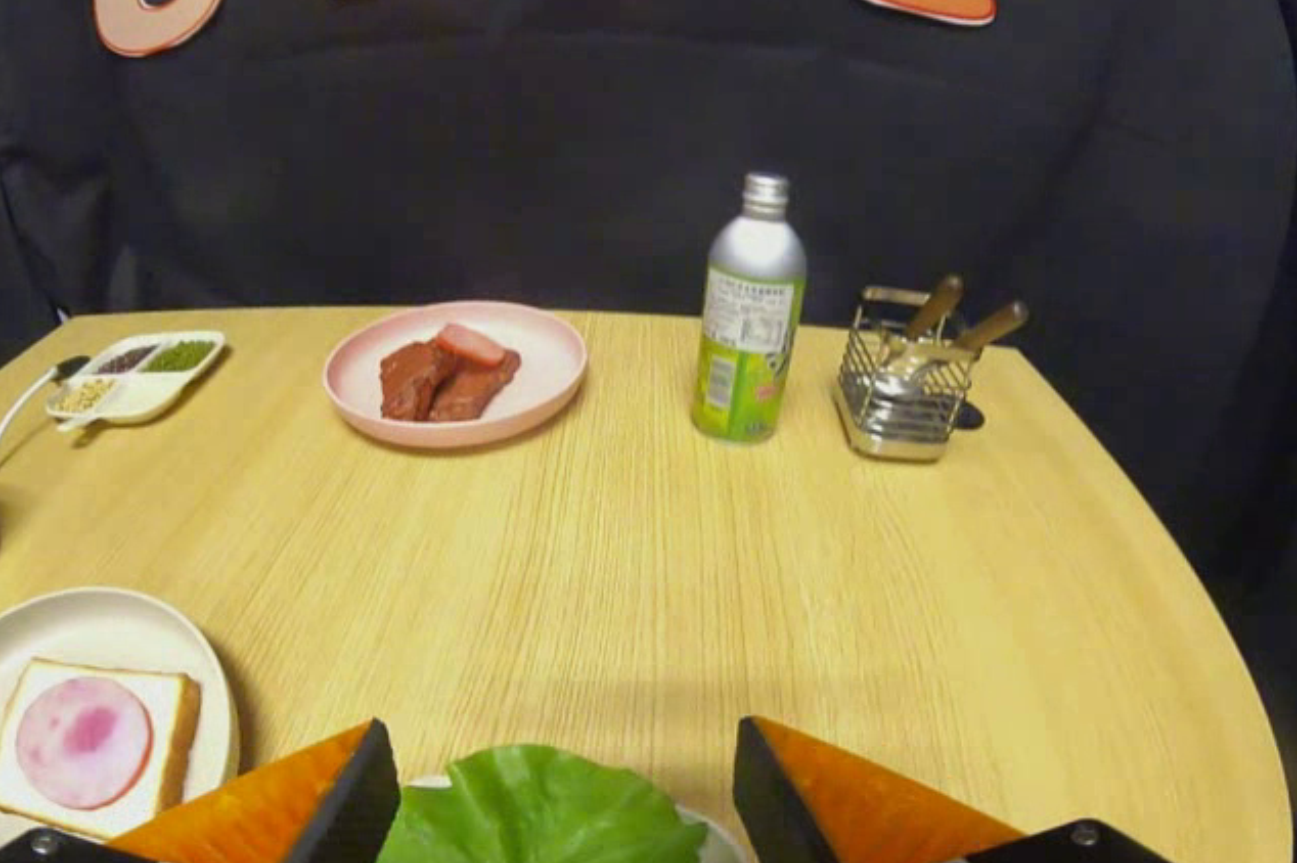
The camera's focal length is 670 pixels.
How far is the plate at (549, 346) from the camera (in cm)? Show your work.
Real span ~ 20.0 cm
Edge pixels: (326, 386), (585, 363)
Apparent span = sqrt((585 - 326)**2 + (386 - 363)**2) = 260 px
Distance from the camera = focal length * real span / apparent span = 670 * 20.0 / 260 = 51.5 cm
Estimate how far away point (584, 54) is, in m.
0.518
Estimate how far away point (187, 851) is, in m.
0.076
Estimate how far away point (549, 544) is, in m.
0.359
